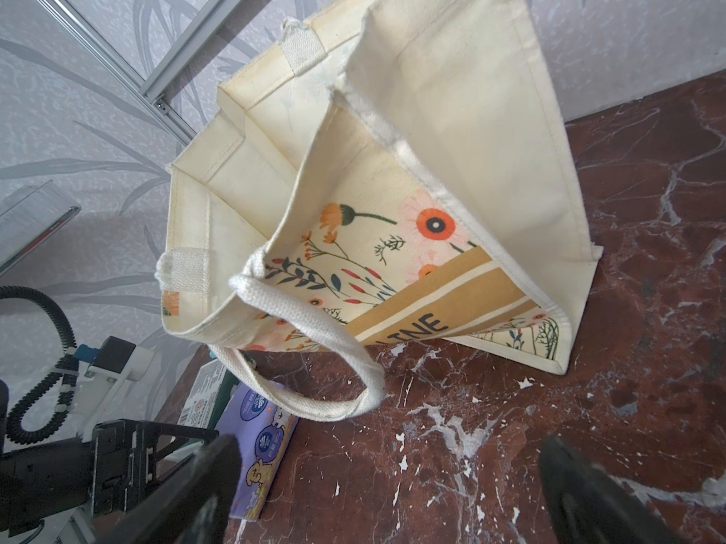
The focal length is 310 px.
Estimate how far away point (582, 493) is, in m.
0.07
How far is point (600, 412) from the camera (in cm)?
25.1
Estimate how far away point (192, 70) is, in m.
0.65
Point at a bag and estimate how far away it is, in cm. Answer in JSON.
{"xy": [377, 167], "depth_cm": 16.1}
